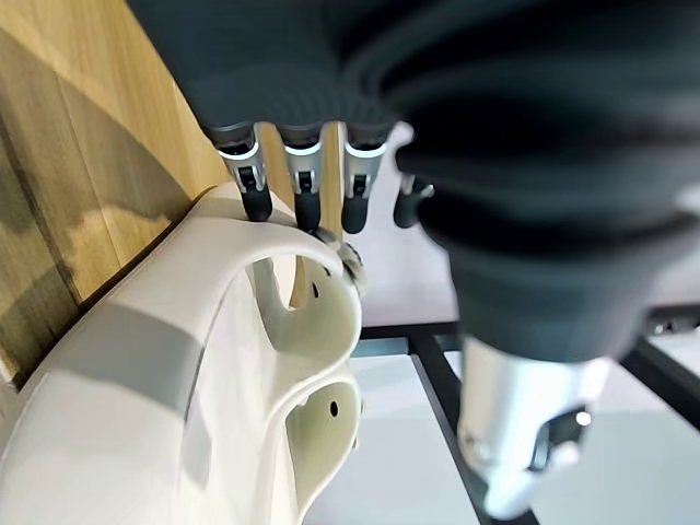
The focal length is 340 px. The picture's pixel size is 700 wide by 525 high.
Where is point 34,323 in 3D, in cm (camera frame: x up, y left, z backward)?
(-1.1, 9.1, -9.6)

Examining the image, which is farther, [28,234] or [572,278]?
[28,234]

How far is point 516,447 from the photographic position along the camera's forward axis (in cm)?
7.9

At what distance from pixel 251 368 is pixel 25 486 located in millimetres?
74

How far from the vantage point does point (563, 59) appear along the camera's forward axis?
37mm

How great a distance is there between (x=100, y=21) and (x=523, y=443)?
16.8 centimetres

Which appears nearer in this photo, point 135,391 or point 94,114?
point 135,391

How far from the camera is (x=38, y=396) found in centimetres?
8.2

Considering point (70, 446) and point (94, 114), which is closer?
point (70, 446)

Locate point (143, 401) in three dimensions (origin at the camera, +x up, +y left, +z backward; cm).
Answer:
(-2.9, 5.2, -8.3)

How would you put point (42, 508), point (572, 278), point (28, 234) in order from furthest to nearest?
1. point (28, 234)
2. point (42, 508)
3. point (572, 278)

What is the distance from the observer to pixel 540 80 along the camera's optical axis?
0.040 m

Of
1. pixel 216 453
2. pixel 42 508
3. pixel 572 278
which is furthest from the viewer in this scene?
pixel 216 453

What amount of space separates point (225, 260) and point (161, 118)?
0.072m

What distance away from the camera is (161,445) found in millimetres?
80

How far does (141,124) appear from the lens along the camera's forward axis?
0.129 m

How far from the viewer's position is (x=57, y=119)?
3.75 inches

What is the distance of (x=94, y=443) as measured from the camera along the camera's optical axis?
76 mm

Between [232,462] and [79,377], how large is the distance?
0.061 meters

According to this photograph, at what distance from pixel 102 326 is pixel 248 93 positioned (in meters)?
0.077

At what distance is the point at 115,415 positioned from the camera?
0.262 feet

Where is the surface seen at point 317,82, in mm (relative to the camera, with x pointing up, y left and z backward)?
(34, 7, -58)

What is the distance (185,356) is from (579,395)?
0.313 ft
